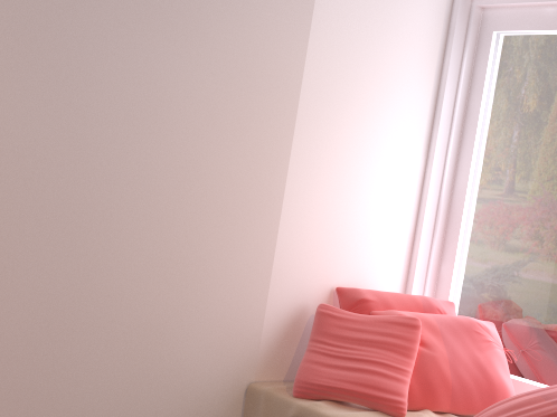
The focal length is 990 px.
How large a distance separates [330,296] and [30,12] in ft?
4.11

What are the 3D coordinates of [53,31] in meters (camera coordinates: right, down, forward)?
(-0.59, -0.47, 2.67)

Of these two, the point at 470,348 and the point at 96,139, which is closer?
the point at 96,139

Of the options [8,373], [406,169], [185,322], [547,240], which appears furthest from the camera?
[406,169]

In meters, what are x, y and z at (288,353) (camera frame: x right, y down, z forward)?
(0.03, 0.45, 3.09)

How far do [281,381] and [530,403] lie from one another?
887 mm

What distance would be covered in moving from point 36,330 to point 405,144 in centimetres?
135

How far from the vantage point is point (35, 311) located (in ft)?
8.91

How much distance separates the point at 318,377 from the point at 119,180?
800 mm

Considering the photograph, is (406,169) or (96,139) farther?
(406,169)

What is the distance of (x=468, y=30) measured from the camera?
11.1 ft

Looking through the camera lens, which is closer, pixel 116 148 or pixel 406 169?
pixel 116 148

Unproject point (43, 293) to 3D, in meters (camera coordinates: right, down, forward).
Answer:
(-0.64, 0.23, 2.72)

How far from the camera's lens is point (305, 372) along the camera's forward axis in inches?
114

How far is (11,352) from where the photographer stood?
2696 mm

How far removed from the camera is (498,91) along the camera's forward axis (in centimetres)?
333

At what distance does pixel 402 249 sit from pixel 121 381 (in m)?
1.07

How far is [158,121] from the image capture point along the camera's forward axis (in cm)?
282

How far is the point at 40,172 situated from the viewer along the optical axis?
2.69m

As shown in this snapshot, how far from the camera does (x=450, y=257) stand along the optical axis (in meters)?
3.38

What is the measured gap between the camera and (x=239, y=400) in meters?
3.01

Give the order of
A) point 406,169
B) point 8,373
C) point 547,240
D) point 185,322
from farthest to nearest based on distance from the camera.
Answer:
point 406,169 > point 547,240 > point 185,322 > point 8,373

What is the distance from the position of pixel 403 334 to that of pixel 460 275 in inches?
19.8
